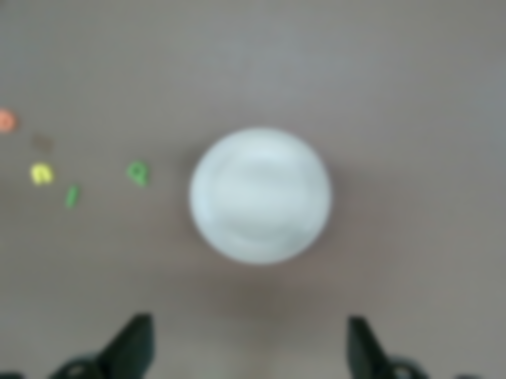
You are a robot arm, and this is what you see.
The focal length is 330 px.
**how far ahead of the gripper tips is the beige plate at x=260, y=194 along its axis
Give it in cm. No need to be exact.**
Something like 33 centimeters.

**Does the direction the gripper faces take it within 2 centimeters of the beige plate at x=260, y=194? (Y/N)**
N

